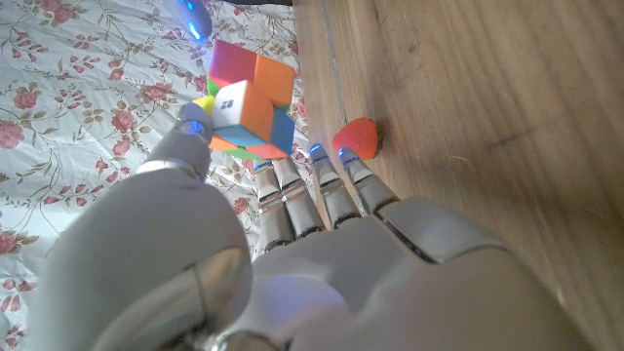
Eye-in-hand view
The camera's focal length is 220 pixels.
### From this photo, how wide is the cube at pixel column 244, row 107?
3.2 centimetres

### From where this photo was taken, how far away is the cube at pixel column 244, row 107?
11.3 centimetres

